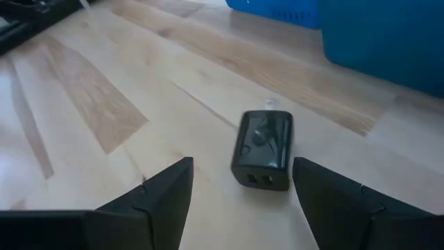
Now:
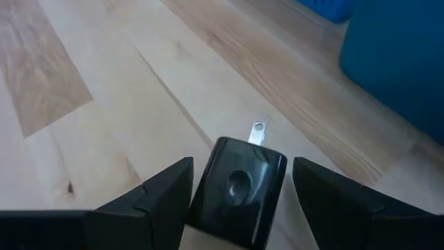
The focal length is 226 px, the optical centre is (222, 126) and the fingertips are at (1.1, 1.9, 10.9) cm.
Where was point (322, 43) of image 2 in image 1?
[308, 45]
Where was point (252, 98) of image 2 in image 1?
[263, 94]
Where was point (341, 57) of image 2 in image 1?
[324, 49]
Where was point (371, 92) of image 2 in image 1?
[354, 67]
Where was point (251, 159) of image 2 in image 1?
[268, 120]
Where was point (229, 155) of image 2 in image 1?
[253, 121]
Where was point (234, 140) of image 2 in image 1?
[254, 112]
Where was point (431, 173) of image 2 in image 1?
[416, 114]
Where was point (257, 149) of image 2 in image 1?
[270, 113]
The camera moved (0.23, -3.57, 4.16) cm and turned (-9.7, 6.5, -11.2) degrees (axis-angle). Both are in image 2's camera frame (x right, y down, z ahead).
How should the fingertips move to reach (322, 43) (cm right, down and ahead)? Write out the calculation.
Match in image 1: (308, 45)
Lens distortion: small
Without the rotation = (308, 45) rotated by (9.7, -6.5, 11.2) degrees = (303, 20)
Disparity in y = 20 - 43 = -23 px
Pixels from centre = 20 - 126 = -106 px
Depth = (focal length * move down - pixels from centre * move ahead) / disparity = (226 * (-3.57) - (-106) * 4.16) / (-23) = (-806.82 - (-440.96)) / (-23) = -365.86 / (-23) = 15.9 cm
Right of the camera = (x - centre x) * depth / focal length = (322 - 222) * 15.9 / 226 = 7.0 cm
Down from the camera = (y - centre y) * depth / focal length = (43 - 126) * 15.9 / 226 = -5.8 cm
From the fingertips = (right, down, depth) - fingertips = (7.0, -5.8, 15.9) - (1.1, 1.9, 10.9) = (5.9, -7.7, 5.0) cm
Between the fingers? no
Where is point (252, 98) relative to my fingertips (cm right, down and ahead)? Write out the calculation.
Match in image 1: (263, 94)
Lens distortion: small
Without the rotation = (263, 94) rotated by (9.7, -6.5, 11.2) degrees = (247, 61)
Disparity in y = 61 - 98 = -37 px
Pixels from centre = 61 - 126 = -65 px
Depth = (focal length * move down - pixels from centre * move ahead) / disparity = (226 * (-3.57) - (-65) * 4.16) / (-37) = (-806.82 - (-270.4)) / (-37) = -536.42 / (-37) = 14.5 cm
Right of the camera = (x - centre x) * depth / focal length = (252 - 222) * 14.5 / 226 = 1.9 cm
Down from the camera = (y - centre y) * depth / focal length = (98 - 126) * 14.5 / 226 = -1.8 cm
From the fingertips = (right, down, depth) - fingertips = (1.9, -1.8, 14.5) - (1.1, 1.9, 10.9) = (0.8, -3.7, 3.6) cm
Between the fingers? no
